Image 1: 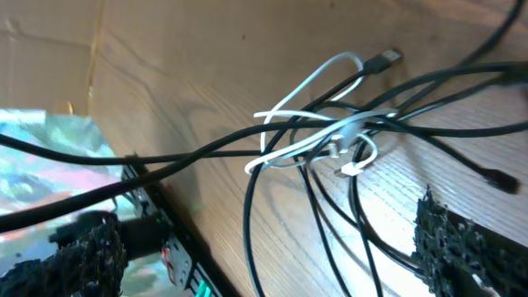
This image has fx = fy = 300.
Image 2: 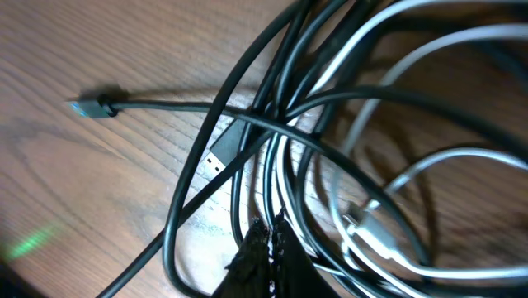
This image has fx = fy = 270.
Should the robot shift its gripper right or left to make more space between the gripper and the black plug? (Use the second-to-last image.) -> left
